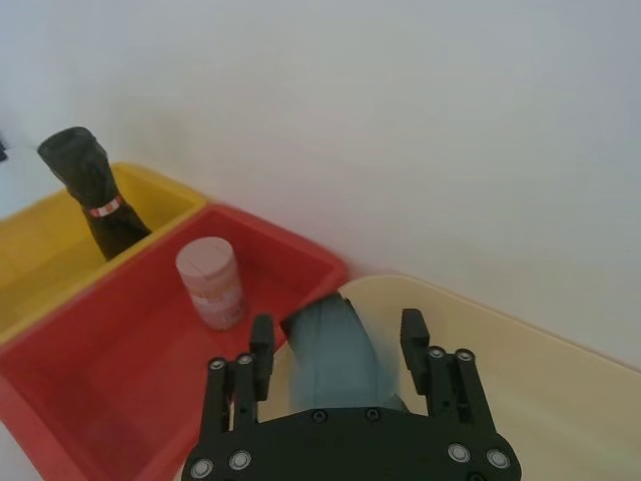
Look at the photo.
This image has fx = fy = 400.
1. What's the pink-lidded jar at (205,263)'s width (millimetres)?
45
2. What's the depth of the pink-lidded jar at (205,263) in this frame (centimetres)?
33.5
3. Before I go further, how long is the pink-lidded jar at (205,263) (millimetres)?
87
